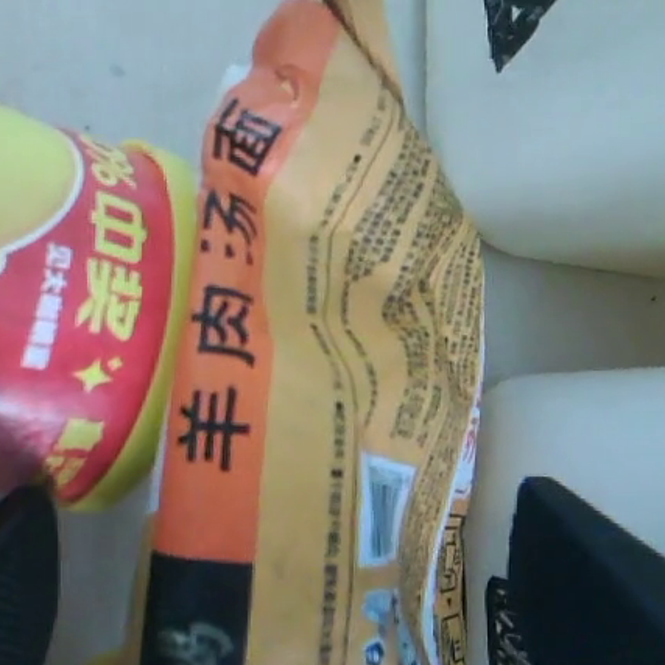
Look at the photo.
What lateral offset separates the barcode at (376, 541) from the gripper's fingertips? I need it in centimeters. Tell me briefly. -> About 1.4 cm right.
